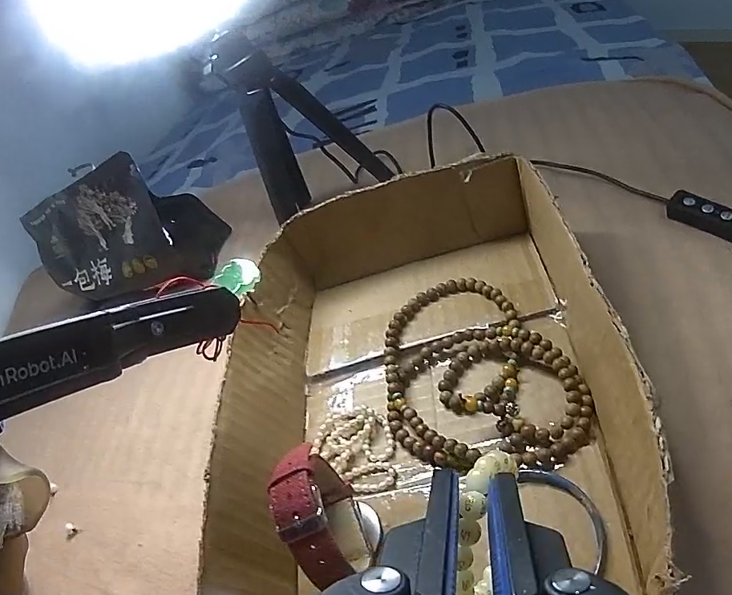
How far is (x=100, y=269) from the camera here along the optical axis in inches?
18.76

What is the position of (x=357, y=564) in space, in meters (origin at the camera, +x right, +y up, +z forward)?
(-0.008, -0.118, 0.198)

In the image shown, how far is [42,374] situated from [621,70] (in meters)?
0.604

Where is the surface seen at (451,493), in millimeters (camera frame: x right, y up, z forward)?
(18, -43, 102)

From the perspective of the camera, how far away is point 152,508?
0.288 metres

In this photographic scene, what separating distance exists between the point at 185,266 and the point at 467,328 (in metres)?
0.286

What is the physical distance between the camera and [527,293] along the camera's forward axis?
0.276 m

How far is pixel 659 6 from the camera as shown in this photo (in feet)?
3.899

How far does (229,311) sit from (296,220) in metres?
0.148

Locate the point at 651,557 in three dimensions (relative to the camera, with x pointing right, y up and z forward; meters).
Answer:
(0.097, -0.090, 0.133)

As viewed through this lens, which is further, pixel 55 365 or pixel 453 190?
pixel 453 190

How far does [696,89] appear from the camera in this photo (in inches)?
15.37

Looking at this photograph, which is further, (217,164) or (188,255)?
(217,164)

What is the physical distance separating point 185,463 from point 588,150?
39.0 centimetres

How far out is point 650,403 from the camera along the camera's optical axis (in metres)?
0.143

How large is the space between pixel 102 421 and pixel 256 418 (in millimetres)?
225

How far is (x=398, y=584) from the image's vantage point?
0.229ft

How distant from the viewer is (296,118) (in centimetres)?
71.5

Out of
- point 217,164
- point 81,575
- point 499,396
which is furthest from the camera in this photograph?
point 217,164

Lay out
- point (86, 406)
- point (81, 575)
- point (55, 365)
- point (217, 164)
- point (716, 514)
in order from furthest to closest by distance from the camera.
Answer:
point (217, 164), point (86, 406), point (81, 575), point (716, 514), point (55, 365)

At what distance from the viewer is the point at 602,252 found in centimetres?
28.7

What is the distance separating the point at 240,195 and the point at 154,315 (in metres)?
0.425
